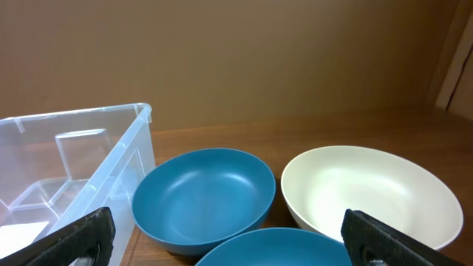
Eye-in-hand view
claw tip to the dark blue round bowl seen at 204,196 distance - 299 mm
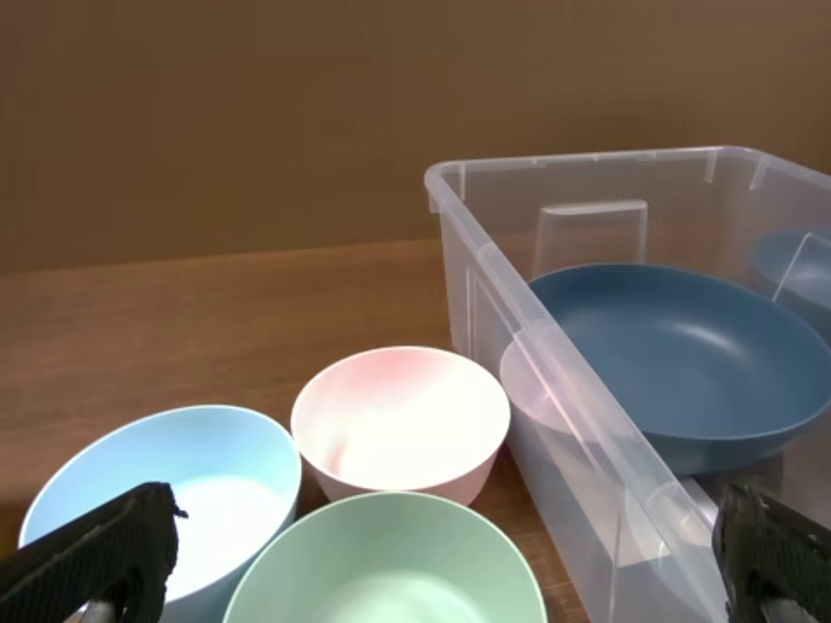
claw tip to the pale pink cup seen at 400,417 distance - 267 mm
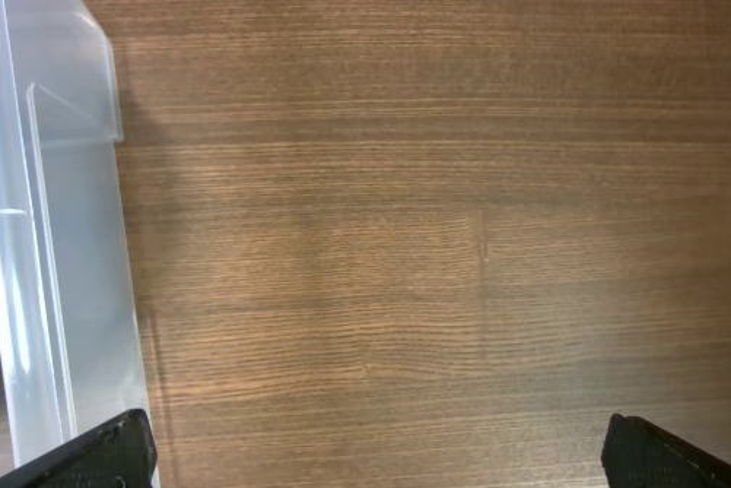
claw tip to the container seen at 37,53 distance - 180 mm
